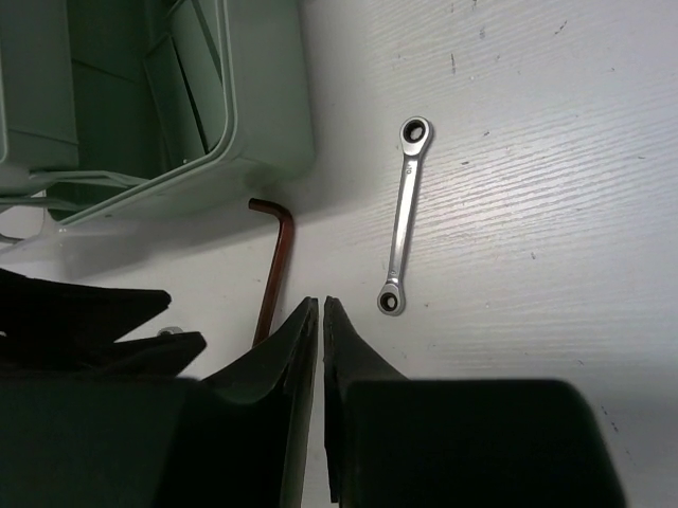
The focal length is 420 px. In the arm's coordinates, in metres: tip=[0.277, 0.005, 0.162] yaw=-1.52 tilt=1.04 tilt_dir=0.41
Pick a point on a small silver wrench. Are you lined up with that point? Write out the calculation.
Small silver wrench: pixel (417, 131)
Going straight down, the gripper lands at: (447, 295)
Offset right in the picture ≈ -0.018 m
Offset up in the picture ≈ 0.114 m
Picture right, in the arm's axes = (cos(yaw), sin(yaw)) = (cos(-1.52), sin(-1.52)) = (0.051, -0.999)
Picture up, in the arm's axes = (-sin(yaw), cos(yaw)) = (0.999, 0.051)
Move = offset right × picture right + offset up × picture up = -0.018 × (0.051, -0.999) + 0.114 × (0.999, 0.051) = (0.113, 0.024) m
Target = tip + move = (0.277, 0.005) + (0.113, 0.024) = (0.390, 0.029) m
Distance to move = √(0.113² + 0.024²) = 0.116 m
Lined up (within 0.02 m)? 0.116 ≥ 0.02, so no
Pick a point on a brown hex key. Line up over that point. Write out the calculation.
Brown hex key: pixel (286, 233)
Going straight down, the gripper lands at: (447, 295)
Offset right in the picture ≈ -0.130 m
Offset up in the picture ≈ 0.048 m
Picture right, in the arm's axes = (cos(yaw), sin(yaw)) = (cos(-1.52), sin(-1.52)) = (0.051, -0.999)
Picture up, in the arm's axes = (-sin(yaw), cos(yaw)) = (0.999, 0.051)
Move = offset right × picture right + offset up × picture up = -0.130 × (0.051, -0.999) + 0.048 × (0.999, 0.051) = (0.041, 0.132) m
Target = tip + move = (0.277, 0.005) + (0.041, 0.132) = (0.318, 0.137) m
Distance to move = √(0.041² + 0.132²) = 0.138 m
Lined up before moving (within 0.02 m)? 0.138 ≥ 0.02, so no
